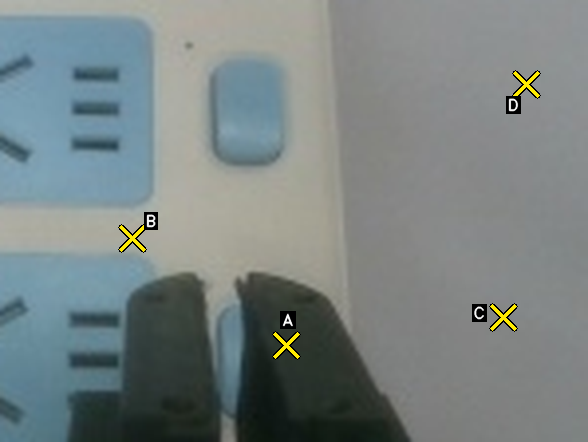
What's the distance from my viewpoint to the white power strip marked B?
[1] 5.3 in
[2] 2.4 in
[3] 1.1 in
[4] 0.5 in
[1]
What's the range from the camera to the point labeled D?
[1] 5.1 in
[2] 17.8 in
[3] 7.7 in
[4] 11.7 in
[3]
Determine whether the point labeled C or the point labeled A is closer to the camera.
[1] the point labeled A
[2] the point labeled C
[1]
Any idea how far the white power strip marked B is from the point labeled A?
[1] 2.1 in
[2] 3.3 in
[1]
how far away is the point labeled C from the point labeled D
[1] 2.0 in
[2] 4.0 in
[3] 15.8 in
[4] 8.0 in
[1]
